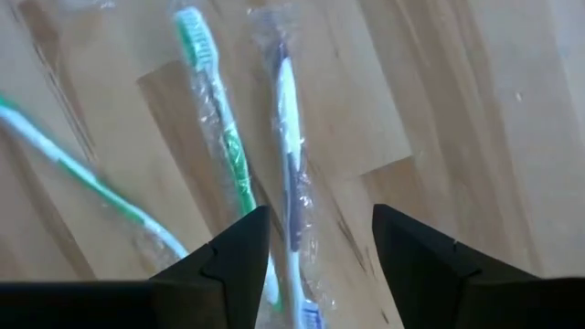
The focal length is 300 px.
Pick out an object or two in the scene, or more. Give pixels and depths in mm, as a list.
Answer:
- green toothbrush (219, 110): 165 mm
- blue-and-white toothbrush (289, 118): 161 mm

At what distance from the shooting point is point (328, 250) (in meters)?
0.182

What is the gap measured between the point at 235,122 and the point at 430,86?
0.362 feet

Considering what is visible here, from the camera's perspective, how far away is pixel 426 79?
160mm

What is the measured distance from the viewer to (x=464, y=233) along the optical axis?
17.5cm

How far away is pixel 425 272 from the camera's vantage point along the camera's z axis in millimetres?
70

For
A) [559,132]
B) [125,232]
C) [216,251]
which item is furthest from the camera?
[125,232]

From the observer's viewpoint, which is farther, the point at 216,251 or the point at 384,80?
the point at 384,80

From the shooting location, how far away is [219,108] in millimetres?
165

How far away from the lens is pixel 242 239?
0.075 metres

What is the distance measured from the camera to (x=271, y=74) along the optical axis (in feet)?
0.537

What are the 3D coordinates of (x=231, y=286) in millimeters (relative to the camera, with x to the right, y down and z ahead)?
(-14, 26, 62)

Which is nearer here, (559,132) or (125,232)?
(559,132)

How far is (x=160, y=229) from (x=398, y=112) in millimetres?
159

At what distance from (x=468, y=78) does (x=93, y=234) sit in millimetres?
245

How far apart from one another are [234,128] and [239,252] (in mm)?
112

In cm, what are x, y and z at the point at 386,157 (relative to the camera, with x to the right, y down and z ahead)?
(5.0, -0.4, 16.9)

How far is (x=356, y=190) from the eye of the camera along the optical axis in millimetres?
174
